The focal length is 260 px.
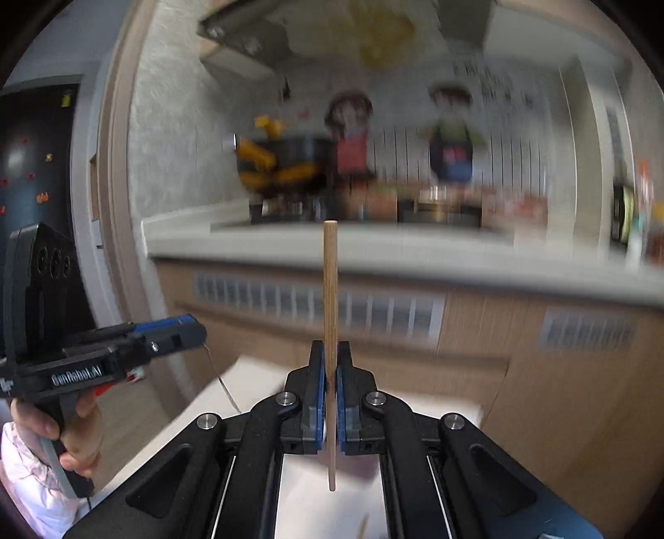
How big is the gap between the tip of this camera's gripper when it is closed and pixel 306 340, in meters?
0.408

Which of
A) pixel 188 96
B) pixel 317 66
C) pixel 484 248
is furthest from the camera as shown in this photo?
pixel 317 66

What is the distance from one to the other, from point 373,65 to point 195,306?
104.9 centimetres

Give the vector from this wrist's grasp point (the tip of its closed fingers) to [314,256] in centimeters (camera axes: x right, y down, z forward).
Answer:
(-2.8, -7.6, 29.3)

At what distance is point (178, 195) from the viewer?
0.701 m

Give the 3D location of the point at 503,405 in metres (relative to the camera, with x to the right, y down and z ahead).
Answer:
(0.351, 0.254, 0.389)

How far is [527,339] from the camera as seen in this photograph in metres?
0.342

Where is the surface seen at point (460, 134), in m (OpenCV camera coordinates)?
(0.451, -0.513, 0.708)

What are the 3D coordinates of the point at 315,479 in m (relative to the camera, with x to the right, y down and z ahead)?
(-0.024, 0.302, 0.303)

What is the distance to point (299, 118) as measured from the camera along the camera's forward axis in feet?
2.935

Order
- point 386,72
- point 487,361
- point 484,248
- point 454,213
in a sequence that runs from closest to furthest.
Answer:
point 484,248 → point 487,361 → point 454,213 → point 386,72

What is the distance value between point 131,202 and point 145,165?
0.121 meters

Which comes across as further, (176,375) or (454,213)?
(176,375)

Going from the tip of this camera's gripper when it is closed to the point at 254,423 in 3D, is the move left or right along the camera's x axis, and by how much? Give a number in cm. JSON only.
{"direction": "left", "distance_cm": 2.5}

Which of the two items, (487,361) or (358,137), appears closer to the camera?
(487,361)

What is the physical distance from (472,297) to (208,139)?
37.76 inches

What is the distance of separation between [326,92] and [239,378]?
3.394 ft

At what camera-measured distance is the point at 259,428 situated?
0.066 meters

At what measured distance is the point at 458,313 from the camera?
38.2 cm

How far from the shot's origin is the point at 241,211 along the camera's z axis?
3.205 feet

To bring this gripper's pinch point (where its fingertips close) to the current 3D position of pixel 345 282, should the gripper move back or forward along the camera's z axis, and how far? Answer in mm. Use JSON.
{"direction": "forward", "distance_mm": 315}

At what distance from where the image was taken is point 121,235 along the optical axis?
0.526 m

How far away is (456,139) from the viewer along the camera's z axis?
2.367 feet

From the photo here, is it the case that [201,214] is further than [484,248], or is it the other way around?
[201,214]

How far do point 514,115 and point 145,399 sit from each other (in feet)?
6.784

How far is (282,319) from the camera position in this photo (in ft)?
1.726

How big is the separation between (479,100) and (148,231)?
1180 millimetres
